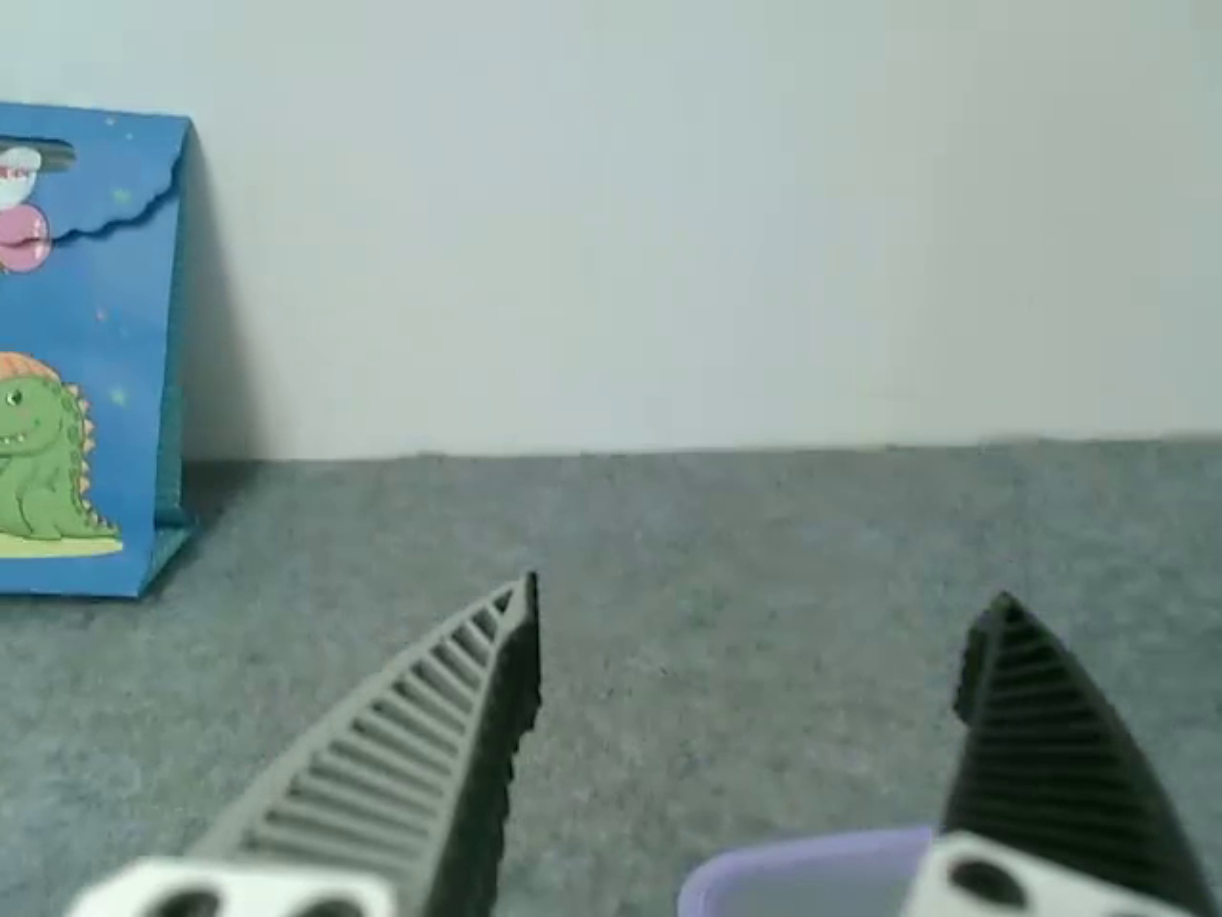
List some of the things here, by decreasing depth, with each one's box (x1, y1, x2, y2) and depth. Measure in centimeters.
blue paper gift bag: [0, 103, 193, 596], 46.1 cm
purple plastic container: [678, 827, 932, 917], 32.0 cm

